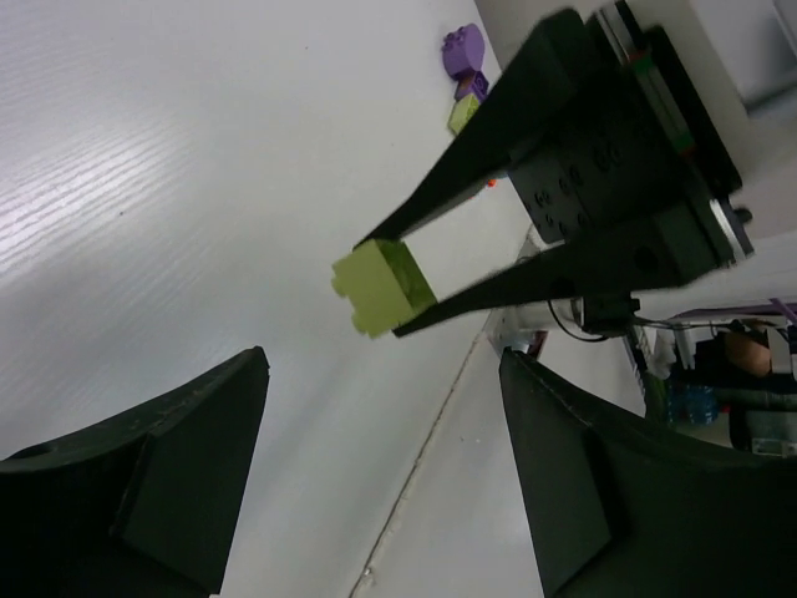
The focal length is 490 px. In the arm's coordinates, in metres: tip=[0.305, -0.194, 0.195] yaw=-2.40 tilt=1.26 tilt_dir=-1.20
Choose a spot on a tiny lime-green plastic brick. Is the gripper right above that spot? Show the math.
Tiny lime-green plastic brick: pixel (386, 287)
Spot straight below the gripper: (135, 383)
Offset right in the picture: about 0.016 m
Offset up in the picture: about 0.028 m
Picture right, in the arm's axes = (cos(yaw), sin(yaw)) = (cos(-2.40), sin(-2.40)) = (-0.737, -0.675)
Picture up, in the arm's axes = (-sin(yaw), cos(yaw)) = (0.675, -0.737)
Move = offset right * picture right + offset up * picture up = 0.016 * (-0.737, -0.675) + 0.028 * (0.675, -0.737) = (0.007, -0.031) m
Target = tip + move = (0.305, -0.194) + (0.007, -0.031) = (0.312, -0.225) m
Distance to move = sqrt(0.007^2 + (-0.031)^2) = 0.032 m
Lined up (within 0.02 m)? 0.032 >= 0.02, so no
